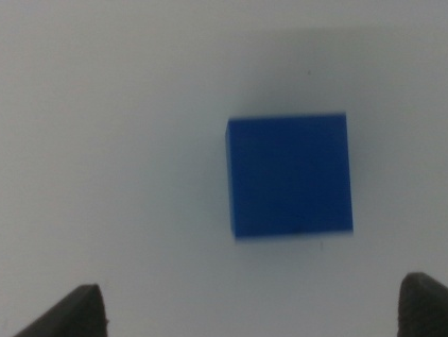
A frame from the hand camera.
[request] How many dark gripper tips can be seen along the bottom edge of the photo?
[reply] Two gripper tips
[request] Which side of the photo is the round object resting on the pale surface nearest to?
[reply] The object resting on the pale surface isn't round; it has a square outline.
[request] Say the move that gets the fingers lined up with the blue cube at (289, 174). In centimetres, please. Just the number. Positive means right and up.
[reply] (+1.6, +0.3)
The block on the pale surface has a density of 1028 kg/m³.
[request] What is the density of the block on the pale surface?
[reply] The block's density is 1028 kg/m³.
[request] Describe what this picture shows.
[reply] A blue block sits on a plain pale surface, with dark gripper tips poking in at the two bottom corners.
